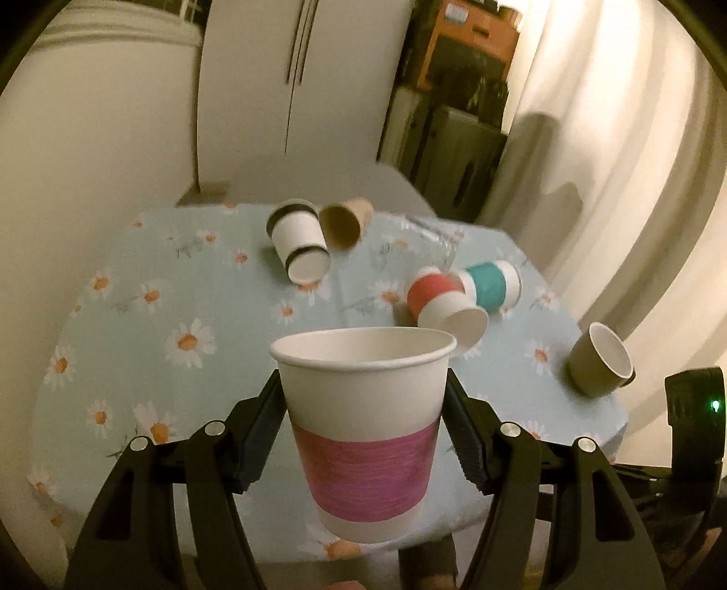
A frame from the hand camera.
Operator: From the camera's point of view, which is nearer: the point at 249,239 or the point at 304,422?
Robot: the point at 304,422
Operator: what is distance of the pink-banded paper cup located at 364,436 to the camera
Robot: 3.1 in
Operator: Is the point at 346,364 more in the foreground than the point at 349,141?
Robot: yes
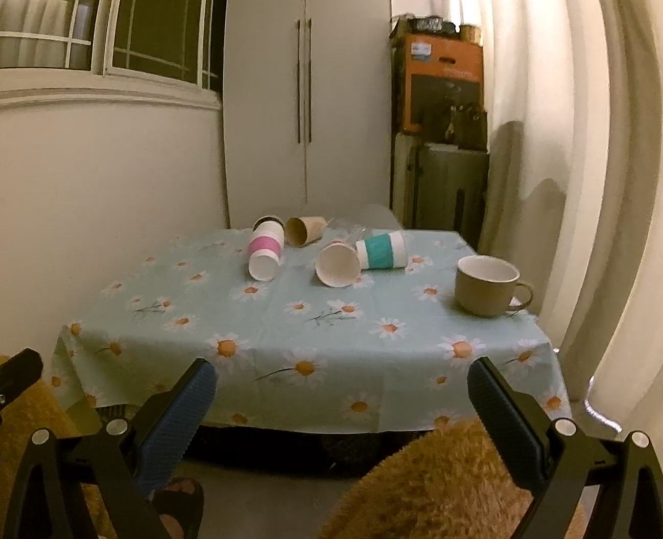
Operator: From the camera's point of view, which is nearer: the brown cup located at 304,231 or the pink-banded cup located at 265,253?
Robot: the pink-banded cup
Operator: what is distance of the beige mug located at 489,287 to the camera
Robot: 15.7 in
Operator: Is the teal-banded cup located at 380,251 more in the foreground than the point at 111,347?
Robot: no
